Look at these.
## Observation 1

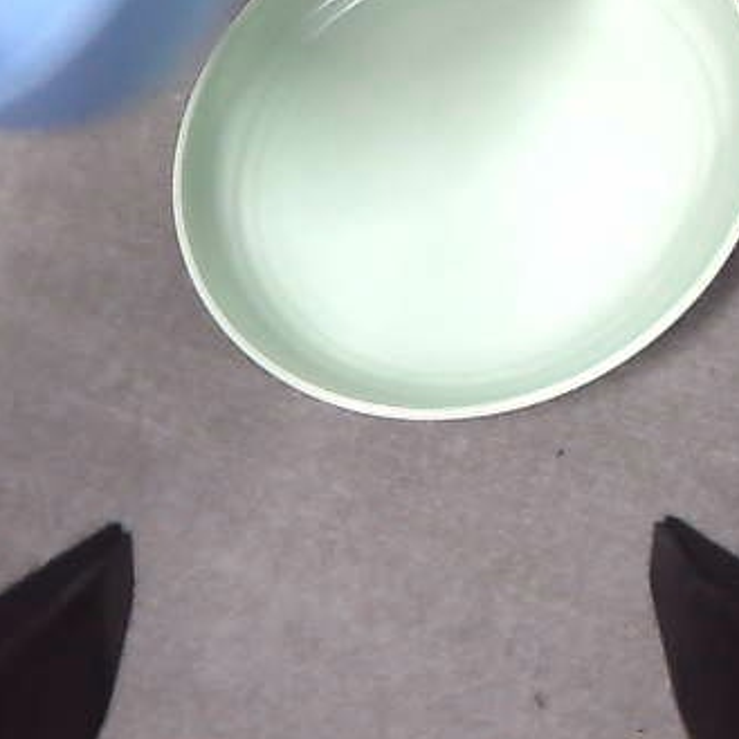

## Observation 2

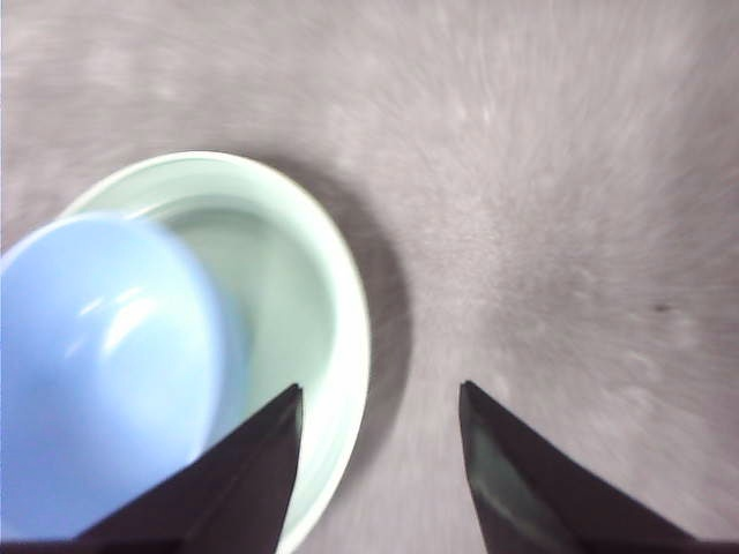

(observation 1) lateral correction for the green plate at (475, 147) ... right
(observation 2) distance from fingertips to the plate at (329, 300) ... 11.5 cm
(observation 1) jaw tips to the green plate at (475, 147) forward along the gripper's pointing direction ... 24.5 cm
